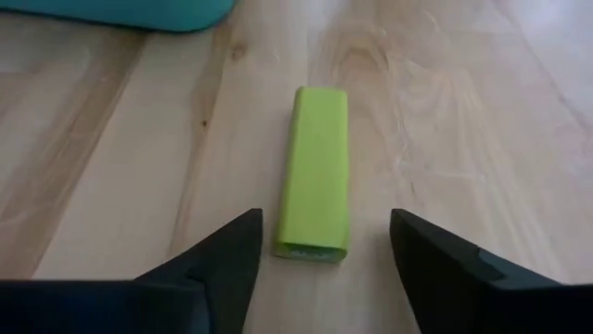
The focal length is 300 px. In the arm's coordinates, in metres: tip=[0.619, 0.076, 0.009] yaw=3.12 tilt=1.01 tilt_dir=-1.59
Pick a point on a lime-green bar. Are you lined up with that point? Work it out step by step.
Lime-green bar: pixel (315, 172)
Where the gripper would land if lowered straight down: (327, 220)
Gap right in the picture: about -0.003 m
Gap up in the picture: about 0.016 m
Picture right, in the arm's axes = (cos(yaw), sin(yaw)) = (cos(3.12), sin(3.12)) = (-1.000, 0.022)
Picture up, in the arm's axes = (-sin(yaw), cos(yaw)) = (-0.022, -1.000)
Move = gap right * picture right + gap up * picture up = -0.003 * (-1.000, 0.022) + 0.016 * (-0.022, -1.000) = (0.003, -0.016) m
Target = tip + move = (0.619, 0.076) + (0.003, -0.016) = (0.622, 0.060) m
Distance to move = sqrt(0.003^2 + (-0.016)^2) = 0.016 m
Lined up (within 0.02 m)? 0.016 < 0.02, so yes
